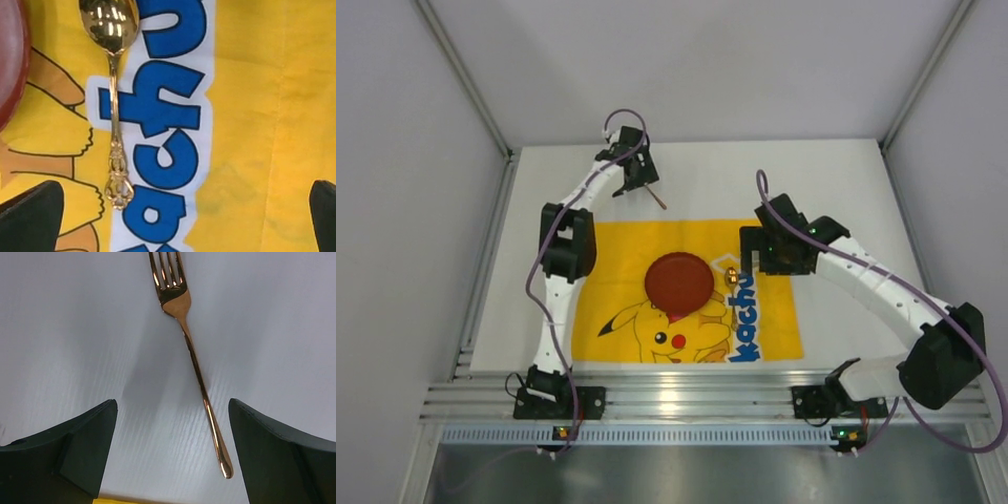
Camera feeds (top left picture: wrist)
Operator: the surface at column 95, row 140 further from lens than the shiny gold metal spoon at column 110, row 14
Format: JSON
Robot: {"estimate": true}
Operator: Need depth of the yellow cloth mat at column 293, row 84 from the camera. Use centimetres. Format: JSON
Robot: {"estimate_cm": 24.8}
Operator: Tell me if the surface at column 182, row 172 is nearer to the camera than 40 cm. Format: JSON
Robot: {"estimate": true}
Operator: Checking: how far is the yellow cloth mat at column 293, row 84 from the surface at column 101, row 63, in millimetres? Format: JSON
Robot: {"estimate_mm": 118}
